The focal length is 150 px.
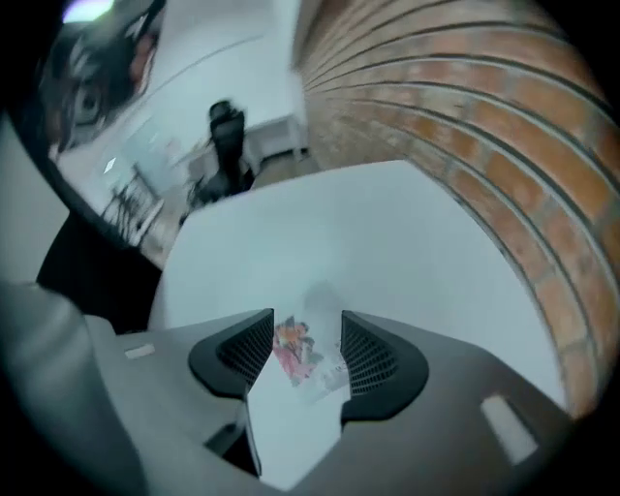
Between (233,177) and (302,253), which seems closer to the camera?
(302,253)

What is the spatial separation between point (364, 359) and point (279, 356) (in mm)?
83

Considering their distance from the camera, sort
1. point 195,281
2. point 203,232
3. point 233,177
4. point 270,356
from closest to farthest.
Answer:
point 270,356
point 195,281
point 203,232
point 233,177

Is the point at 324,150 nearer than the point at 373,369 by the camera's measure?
No

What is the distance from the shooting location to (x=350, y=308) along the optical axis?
13.1 cm

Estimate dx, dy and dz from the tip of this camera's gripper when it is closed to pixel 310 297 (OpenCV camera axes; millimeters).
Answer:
(8, 3, 39)

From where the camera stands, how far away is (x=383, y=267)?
14.8 centimetres

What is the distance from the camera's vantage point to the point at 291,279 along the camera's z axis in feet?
0.530

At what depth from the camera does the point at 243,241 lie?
0.212m

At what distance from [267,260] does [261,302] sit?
5.5cm

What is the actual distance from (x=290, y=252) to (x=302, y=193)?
12.5 cm

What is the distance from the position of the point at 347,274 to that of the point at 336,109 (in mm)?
867

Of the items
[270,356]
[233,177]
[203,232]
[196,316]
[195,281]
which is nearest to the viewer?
[270,356]

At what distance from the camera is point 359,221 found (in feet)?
0.631

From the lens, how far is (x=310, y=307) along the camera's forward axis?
13.9 cm

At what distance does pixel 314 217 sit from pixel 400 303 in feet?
0.511

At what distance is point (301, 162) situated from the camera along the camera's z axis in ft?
6.411

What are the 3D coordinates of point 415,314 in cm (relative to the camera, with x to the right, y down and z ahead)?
(10.1, 6.7, 11.3)

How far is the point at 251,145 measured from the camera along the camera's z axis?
79.44 inches

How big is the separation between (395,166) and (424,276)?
254 mm

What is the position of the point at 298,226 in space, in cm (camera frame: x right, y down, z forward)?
(-1.5, -2.6, 20.8)

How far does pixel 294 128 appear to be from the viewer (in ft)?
5.788

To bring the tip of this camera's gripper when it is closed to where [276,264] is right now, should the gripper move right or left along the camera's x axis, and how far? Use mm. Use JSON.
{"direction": "left", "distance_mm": 33}

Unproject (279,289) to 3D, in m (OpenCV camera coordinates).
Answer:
(-0.033, 0.051, 0.157)

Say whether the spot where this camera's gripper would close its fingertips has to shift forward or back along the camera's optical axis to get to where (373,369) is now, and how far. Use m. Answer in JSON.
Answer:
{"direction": "back", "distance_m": 0.044}

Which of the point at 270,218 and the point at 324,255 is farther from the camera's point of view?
the point at 270,218

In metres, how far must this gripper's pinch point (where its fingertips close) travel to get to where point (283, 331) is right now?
0.044
